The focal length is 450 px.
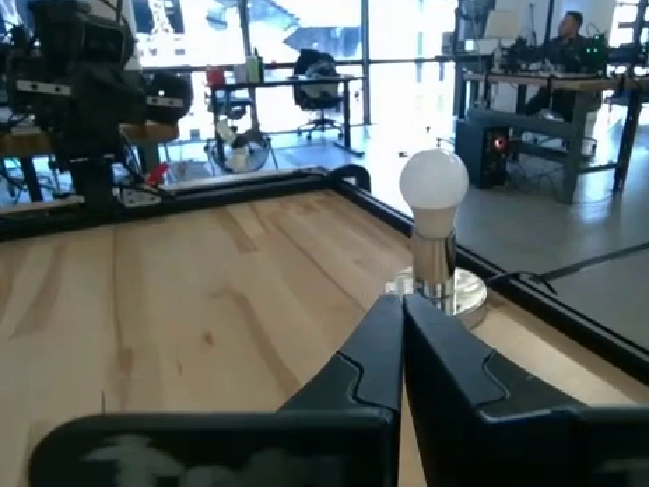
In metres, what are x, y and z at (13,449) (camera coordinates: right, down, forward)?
(-0.200, 0.133, 0.312)

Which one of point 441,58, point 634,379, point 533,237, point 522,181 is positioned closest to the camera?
point 634,379

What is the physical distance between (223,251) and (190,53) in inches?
161.37

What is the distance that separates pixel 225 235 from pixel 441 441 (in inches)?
23.07

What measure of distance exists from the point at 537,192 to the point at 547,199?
0.523ft

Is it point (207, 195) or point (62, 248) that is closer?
point (62, 248)

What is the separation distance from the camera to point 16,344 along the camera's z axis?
0.424 meters

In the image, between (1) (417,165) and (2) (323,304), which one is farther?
(2) (323,304)

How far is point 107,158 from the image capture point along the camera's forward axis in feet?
2.223

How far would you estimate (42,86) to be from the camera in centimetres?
48.3

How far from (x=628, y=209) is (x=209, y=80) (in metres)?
3.395

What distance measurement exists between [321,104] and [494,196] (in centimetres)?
216.1

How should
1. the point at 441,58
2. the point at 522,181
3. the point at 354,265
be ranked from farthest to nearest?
the point at 441,58 > the point at 522,181 > the point at 354,265

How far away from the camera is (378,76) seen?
4701 mm

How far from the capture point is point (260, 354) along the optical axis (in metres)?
0.387

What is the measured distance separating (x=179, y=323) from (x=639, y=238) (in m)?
2.769

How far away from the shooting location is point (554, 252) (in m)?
2.340

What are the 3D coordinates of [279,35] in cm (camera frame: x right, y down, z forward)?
(-42.2, -197.0, 435.1)

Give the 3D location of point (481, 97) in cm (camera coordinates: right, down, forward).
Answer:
(135.6, -125.9, 380.4)

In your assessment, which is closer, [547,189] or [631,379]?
[631,379]

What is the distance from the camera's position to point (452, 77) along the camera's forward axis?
177.11 inches

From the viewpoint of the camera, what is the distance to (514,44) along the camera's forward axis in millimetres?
3535

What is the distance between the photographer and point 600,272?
2.105m
